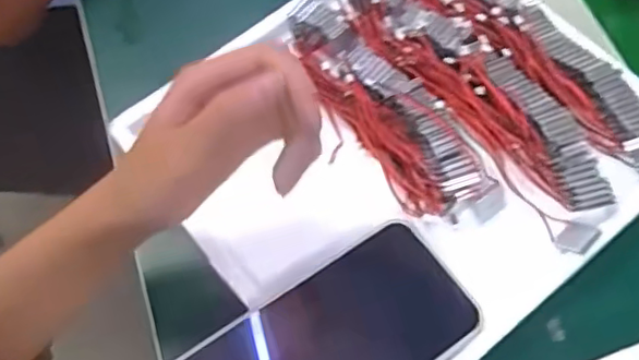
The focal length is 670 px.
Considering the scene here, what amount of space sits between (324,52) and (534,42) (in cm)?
13.2

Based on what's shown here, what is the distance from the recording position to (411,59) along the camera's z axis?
0.42m

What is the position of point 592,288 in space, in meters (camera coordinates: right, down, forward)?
(0.159, 0.063, 0.386)

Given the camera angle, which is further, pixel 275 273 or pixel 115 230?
pixel 275 273

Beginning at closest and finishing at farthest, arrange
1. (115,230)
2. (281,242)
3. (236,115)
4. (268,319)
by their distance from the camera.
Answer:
(236,115), (115,230), (268,319), (281,242)

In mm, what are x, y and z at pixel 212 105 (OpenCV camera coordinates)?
(-45, -32, 286)

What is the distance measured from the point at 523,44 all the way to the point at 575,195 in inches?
3.97

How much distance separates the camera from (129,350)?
28.00 inches

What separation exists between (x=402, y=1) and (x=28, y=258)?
0.903 ft

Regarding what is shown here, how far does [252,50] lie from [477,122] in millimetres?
170

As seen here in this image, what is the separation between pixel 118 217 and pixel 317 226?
125mm

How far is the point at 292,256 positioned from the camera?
15.32 inches

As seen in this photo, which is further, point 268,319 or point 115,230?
point 268,319

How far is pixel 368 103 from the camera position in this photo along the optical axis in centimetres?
40.9

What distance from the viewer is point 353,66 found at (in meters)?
0.42

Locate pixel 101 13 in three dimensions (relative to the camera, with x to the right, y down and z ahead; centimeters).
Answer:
(-15.5, -11.9, 48.5)

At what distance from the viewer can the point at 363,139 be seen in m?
0.41

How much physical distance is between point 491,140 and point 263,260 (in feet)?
0.50

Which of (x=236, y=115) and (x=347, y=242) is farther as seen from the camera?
(x=347, y=242)

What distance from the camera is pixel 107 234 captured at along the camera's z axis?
1.068 feet

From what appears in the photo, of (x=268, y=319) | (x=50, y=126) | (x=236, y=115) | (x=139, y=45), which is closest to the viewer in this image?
(x=236, y=115)

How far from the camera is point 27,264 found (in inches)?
13.39

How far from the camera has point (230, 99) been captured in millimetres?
287
